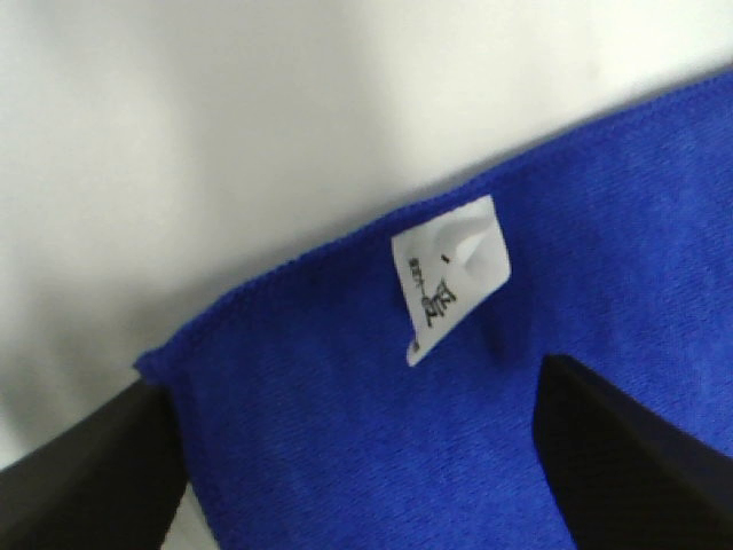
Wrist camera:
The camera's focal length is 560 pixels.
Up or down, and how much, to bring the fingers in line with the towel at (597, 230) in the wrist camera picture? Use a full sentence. In the end effector frame, the vertical misalignment between the approach axis and the towel at (597, 230) is 2.8 centimeters up.
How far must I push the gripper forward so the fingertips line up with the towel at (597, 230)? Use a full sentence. The remaining forward travel before the fingers are even with the towel at (597, 230) is 2.9 centimeters.
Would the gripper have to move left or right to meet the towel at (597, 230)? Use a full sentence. With the gripper as reference, the towel at (597, 230) sits to the right.
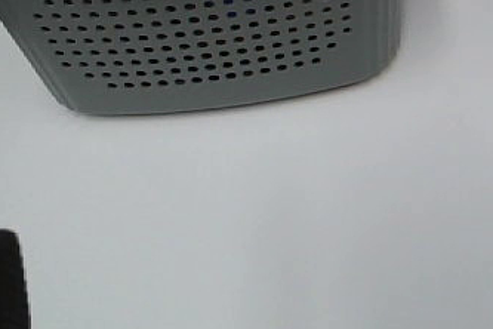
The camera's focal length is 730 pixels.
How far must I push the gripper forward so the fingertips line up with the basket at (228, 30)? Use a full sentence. The remaining forward travel before the fingers are even with the basket at (228, 30) is 28.4 centimeters.
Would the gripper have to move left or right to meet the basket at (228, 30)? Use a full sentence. With the gripper as reference, the basket at (228, 30) sits to the left.
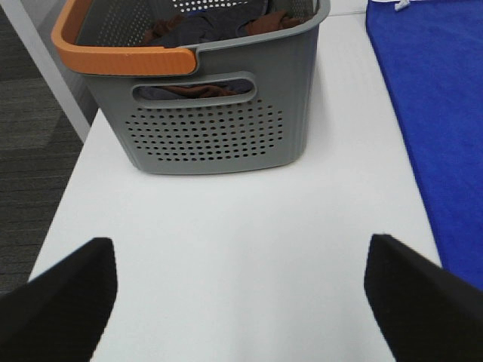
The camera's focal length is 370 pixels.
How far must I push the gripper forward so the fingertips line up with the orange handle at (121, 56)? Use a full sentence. The remaining forward travel before the fingers are even with the orange handle at (121, 56) is 23.1 centimeters.
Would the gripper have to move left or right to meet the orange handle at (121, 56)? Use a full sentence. With the gripper as reference, the orange handle at (121, 56) sits to the left.
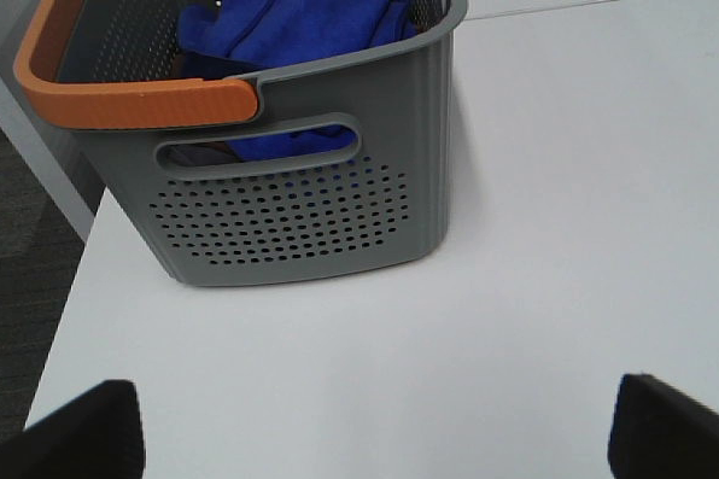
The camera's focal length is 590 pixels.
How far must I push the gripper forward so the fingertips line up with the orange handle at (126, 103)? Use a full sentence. The remaining forward travel before the fingers are even with the orange handle at (126, 103) is 22.3 centimeters.
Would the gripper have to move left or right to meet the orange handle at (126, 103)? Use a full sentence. With the gripper as reference, the orange handle at (126, 103) sits to the left.
